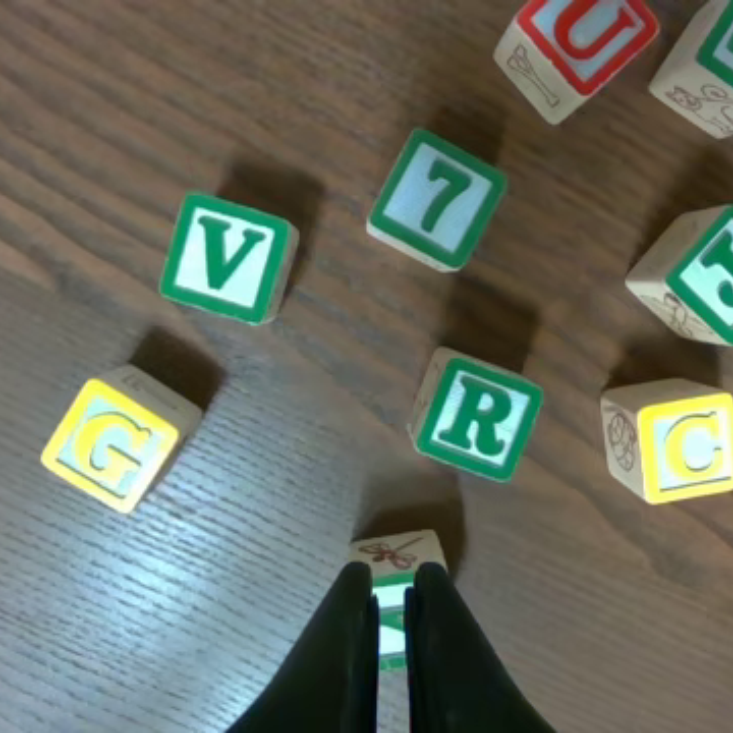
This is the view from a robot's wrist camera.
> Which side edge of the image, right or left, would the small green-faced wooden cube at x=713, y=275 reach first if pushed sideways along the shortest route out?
right
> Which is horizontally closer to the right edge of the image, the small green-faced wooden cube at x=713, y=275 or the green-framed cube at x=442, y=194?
the small green-faced wooden cube
